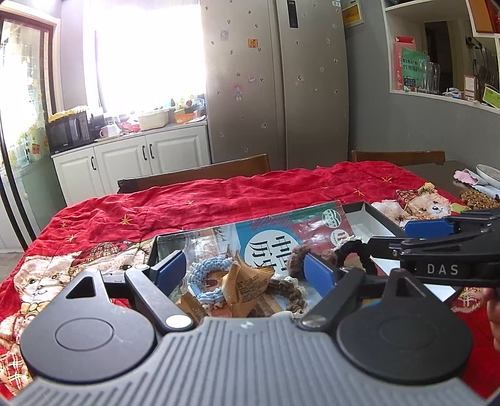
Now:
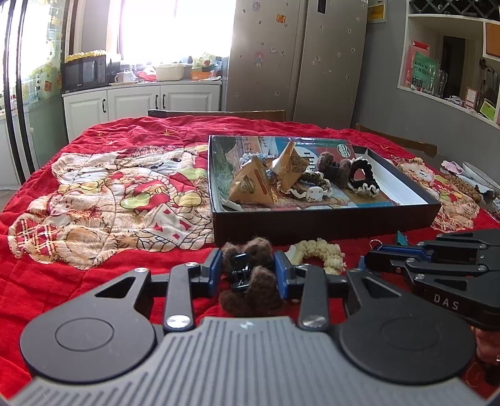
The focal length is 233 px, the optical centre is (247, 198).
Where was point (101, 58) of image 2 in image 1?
[82, 115]
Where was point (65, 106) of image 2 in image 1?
[56, 167]
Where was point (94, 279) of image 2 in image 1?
out of view
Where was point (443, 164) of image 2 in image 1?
[455, 176]
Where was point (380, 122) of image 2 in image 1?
[378, 134]
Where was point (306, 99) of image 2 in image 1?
[296, 125]
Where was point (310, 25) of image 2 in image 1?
[285, 44]
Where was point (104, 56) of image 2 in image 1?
[84, 113]
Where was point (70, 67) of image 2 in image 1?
[54, 127]
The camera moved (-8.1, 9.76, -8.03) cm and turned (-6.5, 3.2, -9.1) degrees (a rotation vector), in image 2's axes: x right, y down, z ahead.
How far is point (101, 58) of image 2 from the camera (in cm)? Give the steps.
Match in image 1: (82, 115)
Lens distortion: too large to triangulate
Depth ≈ 126.6 cm
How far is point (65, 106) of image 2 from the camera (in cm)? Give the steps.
Match in image 1: (56, 167)
Lens distortion: too large to triangulate
Depth ≈ 137.7 cm
